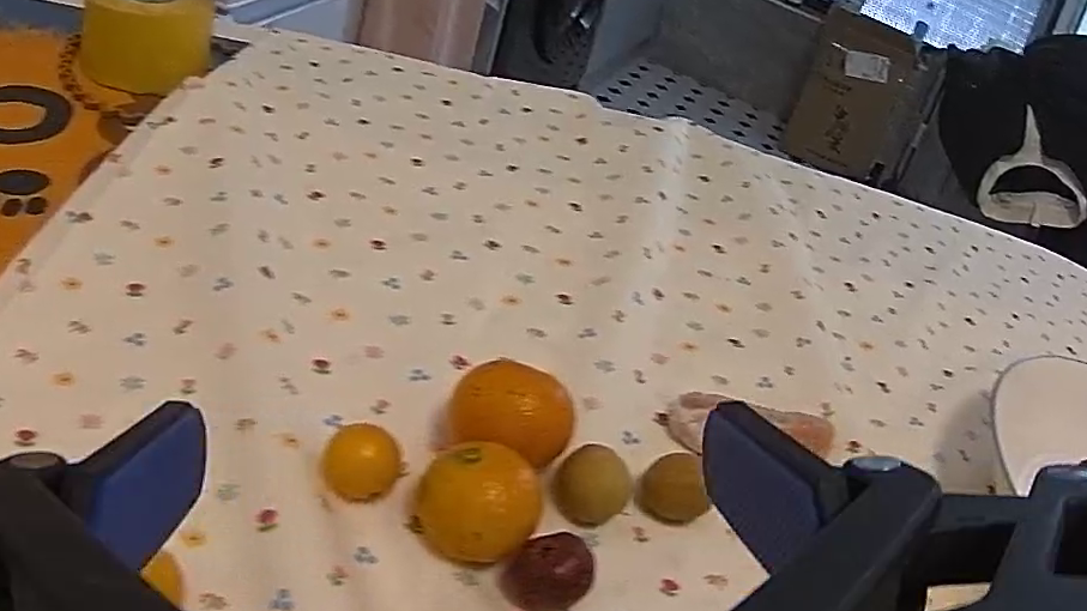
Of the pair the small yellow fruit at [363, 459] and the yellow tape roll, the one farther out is the yellow tape roll.
